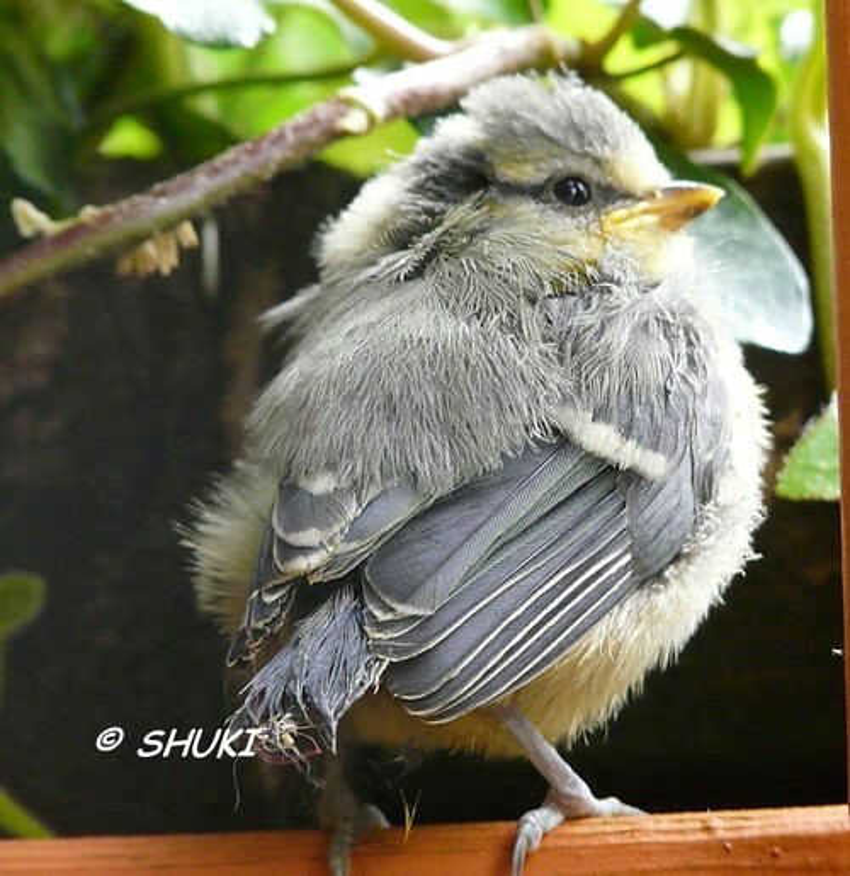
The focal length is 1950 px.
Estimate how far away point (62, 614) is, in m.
0.21
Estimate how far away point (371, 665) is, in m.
0.18
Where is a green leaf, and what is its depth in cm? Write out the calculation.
Location: (747, 264)
Opposite edges: (662, 143), (798, 352)
Apparent size = sqrt((798 - 662)^2 + (352 - 143)^2) = 249 px
True size ≈ 2.8 cm
Distance from the camera = focal length * true size / apparent size = 1950 * 2.8 / 249 = 21.9 cm
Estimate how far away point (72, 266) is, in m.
0.22
